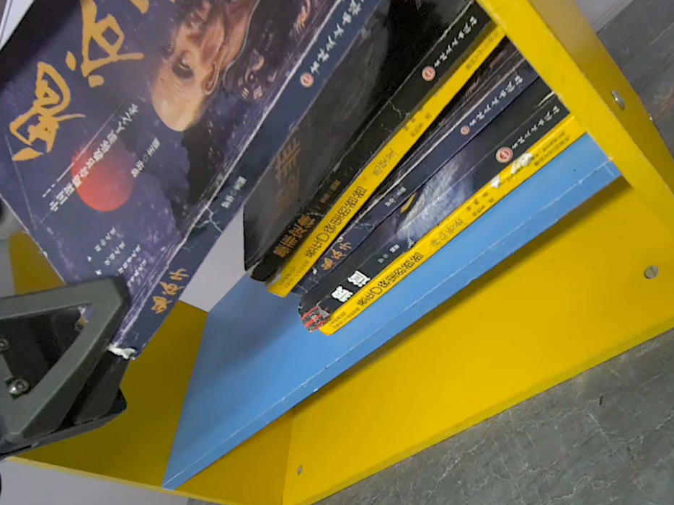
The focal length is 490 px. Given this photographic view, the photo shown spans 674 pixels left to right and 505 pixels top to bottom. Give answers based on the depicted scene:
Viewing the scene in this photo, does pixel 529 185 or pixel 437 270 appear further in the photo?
pixel 437 270

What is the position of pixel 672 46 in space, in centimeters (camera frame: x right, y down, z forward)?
(28.2, -16.3, 37.7)

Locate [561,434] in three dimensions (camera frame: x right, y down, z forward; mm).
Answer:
(158, 120, 311)

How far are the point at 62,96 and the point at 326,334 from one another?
0.611 feet

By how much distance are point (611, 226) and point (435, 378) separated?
7.72 inches

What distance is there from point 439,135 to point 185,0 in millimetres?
126

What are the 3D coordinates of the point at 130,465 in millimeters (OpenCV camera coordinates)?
(-187, 188, 483)

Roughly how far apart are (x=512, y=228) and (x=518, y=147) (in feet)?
0.12

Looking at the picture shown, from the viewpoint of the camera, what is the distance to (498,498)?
0.33 m

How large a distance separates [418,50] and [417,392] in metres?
0.30

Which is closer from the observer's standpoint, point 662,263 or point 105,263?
point 105,263

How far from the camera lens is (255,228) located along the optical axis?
1.092 feet

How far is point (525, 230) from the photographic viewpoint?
22.7cm

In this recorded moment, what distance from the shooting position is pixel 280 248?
0.30m

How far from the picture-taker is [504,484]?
13.07 inches

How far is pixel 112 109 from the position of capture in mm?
262

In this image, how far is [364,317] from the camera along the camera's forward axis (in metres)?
0.31

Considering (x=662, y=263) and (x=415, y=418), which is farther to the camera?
(x=415, y=418)

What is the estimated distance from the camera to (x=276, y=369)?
399mm

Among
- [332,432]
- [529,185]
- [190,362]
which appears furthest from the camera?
[190,362]

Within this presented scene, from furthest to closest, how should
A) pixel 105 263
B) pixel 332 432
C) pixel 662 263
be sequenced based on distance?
1. pixel 332 432
2. pixel 662 263
3. pixel 105 263

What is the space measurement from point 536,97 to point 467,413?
0.25m

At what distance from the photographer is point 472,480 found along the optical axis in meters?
0.36
